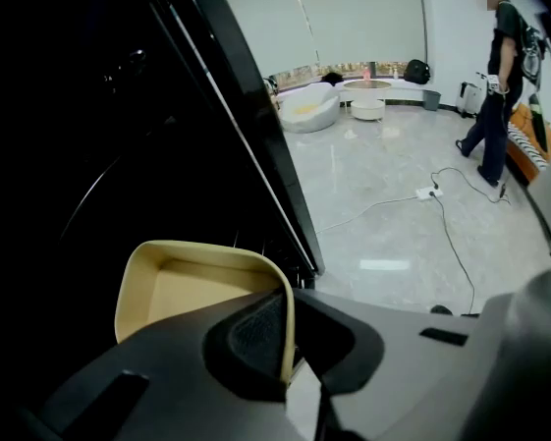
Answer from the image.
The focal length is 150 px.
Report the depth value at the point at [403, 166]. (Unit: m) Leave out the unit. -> 0.98
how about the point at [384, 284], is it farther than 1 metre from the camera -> no
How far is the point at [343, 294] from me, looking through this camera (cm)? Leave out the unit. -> 71
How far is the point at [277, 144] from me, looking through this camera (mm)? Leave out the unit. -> 204
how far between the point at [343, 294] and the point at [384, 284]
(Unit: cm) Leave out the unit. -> 23
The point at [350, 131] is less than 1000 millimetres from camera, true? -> no
